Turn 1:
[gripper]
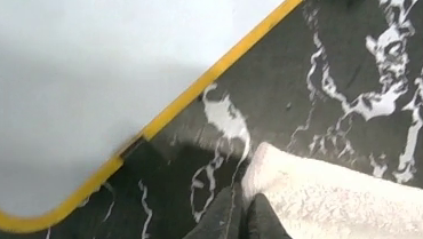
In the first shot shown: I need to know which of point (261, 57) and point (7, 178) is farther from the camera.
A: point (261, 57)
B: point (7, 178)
A
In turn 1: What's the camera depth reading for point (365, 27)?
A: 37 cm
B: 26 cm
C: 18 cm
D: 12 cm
B
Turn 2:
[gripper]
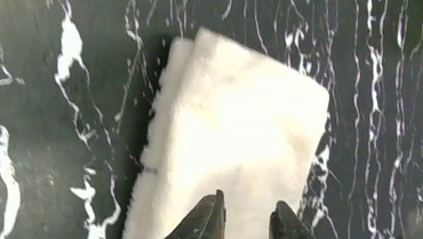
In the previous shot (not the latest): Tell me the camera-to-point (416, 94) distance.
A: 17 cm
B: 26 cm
B
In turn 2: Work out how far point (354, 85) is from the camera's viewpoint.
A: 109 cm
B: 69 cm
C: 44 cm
C
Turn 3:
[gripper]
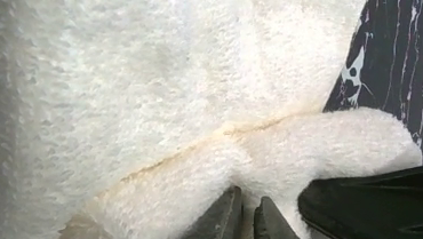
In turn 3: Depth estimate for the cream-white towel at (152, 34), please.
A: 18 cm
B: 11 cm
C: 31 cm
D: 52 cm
B
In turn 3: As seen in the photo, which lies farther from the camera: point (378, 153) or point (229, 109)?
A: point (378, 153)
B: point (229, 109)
A
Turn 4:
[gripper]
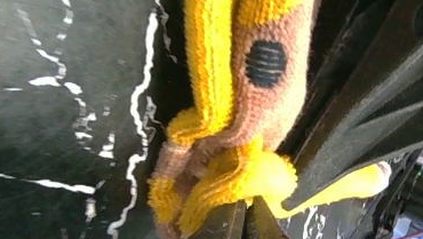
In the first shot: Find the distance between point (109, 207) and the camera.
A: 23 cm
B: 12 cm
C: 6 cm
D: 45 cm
A
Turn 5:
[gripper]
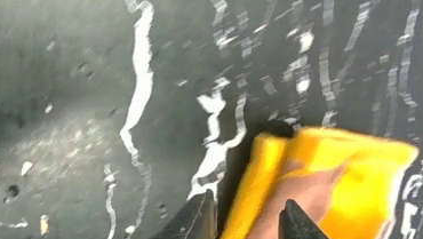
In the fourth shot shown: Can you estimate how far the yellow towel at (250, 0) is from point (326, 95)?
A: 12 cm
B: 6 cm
B
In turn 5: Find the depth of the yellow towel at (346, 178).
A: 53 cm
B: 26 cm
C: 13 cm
B
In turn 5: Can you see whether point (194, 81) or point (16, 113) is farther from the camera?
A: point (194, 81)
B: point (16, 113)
A
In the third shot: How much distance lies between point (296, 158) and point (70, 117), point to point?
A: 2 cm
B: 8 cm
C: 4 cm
B
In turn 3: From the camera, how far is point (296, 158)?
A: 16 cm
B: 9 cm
A
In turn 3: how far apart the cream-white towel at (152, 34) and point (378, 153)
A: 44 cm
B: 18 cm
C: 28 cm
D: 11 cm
D
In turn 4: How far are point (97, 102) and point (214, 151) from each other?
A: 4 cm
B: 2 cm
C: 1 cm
A
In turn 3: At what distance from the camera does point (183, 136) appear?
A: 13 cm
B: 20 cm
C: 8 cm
A
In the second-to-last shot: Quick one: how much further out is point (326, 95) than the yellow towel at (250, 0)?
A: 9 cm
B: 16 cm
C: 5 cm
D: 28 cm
C
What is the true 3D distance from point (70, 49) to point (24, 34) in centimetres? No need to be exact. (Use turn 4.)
1 cm
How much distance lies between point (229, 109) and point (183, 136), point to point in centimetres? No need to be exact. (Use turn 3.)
2 cm
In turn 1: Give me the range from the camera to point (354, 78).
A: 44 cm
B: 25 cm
B
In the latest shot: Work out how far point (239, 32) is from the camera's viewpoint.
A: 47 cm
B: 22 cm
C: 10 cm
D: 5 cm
B
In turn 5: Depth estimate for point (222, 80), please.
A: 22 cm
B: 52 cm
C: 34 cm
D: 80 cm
A
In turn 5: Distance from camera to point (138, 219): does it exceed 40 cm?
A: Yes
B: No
B
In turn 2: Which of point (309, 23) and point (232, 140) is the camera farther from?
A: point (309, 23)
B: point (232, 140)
A
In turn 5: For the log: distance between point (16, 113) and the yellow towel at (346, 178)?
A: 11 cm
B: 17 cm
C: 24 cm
B
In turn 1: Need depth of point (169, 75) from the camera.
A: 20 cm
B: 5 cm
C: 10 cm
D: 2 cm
A
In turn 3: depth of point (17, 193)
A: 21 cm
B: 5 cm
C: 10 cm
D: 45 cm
C
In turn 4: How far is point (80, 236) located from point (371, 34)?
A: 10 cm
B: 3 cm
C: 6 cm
A
